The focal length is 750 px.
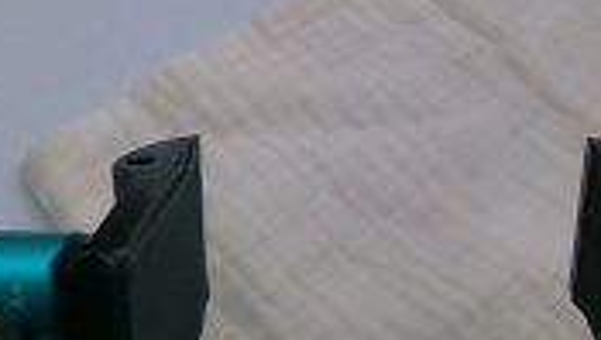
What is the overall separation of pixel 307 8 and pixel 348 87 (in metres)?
0.037

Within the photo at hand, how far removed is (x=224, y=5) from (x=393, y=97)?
6.7 centimetres

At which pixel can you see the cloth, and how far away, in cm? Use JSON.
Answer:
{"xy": [551, 142], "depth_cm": 23.1}

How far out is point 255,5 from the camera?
25.6cm

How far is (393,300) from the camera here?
0.198 metres

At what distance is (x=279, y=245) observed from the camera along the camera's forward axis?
20.5 centimetres

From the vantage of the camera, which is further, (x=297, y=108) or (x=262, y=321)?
(x=297, y=108)

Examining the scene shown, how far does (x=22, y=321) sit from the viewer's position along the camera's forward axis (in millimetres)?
71

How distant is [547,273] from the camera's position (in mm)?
206

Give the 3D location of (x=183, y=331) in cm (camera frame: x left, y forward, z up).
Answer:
(1.4, 8.9, -1.9)

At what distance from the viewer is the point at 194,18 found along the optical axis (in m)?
0.251

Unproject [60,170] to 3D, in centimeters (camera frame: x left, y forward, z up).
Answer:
(6.8, 21.4, 0.0)

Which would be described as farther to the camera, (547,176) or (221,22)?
(221,22)

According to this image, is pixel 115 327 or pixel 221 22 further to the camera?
pixel 221 22

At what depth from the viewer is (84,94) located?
0.754 feet

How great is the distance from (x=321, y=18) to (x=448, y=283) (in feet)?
0.338

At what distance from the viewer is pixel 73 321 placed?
2.92 inches

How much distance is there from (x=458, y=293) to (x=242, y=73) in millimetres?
96
